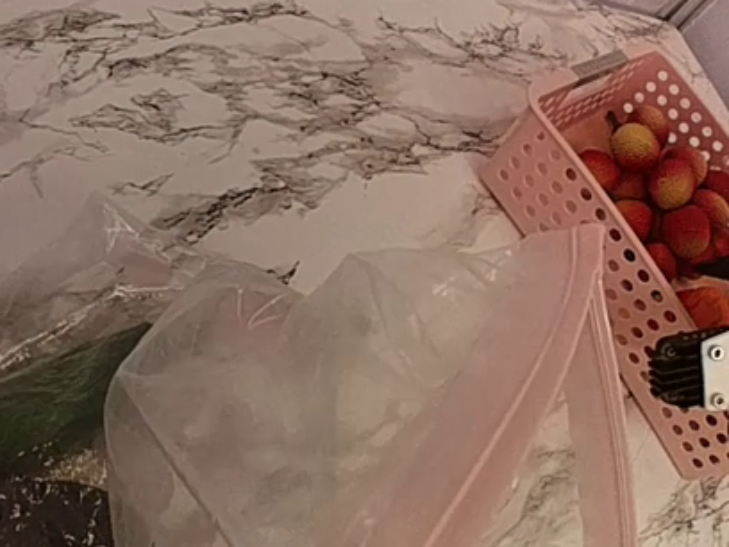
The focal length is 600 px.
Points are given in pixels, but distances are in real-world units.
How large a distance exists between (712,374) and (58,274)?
0.335 meters

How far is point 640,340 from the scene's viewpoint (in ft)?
1.177

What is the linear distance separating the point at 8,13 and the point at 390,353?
0.347 meters

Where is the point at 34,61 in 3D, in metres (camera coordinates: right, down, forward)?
(-0.211, -0.141, 0.336)

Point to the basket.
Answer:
(579, 218)

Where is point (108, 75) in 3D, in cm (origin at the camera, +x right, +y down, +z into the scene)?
(-16.2, -12.9, 34.9)

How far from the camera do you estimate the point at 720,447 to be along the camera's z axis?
336mm

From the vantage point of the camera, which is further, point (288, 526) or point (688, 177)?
point (688, 177)

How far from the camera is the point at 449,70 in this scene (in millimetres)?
458

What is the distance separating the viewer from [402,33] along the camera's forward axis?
45.9 centimetres

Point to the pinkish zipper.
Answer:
(515, 422)

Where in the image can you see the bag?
(242, 460)

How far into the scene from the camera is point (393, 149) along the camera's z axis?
15.74 inches

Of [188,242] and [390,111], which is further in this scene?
[390,111]

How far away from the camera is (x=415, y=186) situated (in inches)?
15.43

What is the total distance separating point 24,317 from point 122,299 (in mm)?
53

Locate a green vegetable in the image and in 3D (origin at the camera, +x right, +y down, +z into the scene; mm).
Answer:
[8, 417], at (-165, 65, 240)

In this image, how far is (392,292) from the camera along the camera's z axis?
1.124 ft

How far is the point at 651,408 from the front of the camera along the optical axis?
37.7 cm

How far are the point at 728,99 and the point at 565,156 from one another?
49.9 cm

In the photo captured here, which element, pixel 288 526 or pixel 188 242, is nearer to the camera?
pixel 288 526
